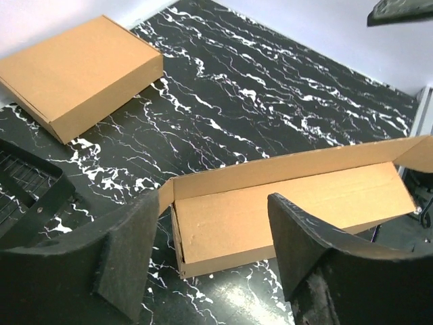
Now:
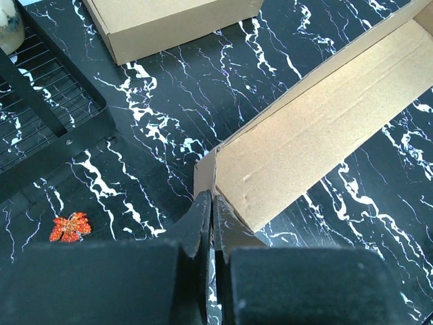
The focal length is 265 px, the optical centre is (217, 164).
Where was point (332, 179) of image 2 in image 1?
hidden
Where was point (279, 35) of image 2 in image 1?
[184, 83]
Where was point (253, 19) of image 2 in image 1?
[161, 79]
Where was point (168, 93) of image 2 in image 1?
[111, 151]
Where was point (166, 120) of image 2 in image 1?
[116, 171]
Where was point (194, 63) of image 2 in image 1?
[125, 123]
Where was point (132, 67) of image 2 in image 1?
[76, 142]
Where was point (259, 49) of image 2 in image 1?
[172, 98]
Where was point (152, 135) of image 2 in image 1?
[108, 186]
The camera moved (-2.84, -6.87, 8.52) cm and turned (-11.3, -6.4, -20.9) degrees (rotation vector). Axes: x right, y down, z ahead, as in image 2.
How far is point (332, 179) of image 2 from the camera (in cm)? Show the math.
Same point in image 1: hidden, so can't triangulate
Depth ≈ 39.9 cm
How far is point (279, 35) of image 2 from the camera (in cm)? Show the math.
Same point in image 1: (184, 83)
Lens distortion: small
Corrected for the turn = (184, 83) rotated by (11.3, 6.4, 20.9) degrees = (255, 21)
Shift in x = 255 - 279 = -24 px
Pixels from centre = 255 - 217 = 38 px
Depth = (focal length * move right - pixels from centre * move ahead) / shift = (265 * (-2.84) - 38 * 8.52) / (-24) = (-752.6 - 323.76) / (-24) = -1076.36 / (-24) = 44.8 cm
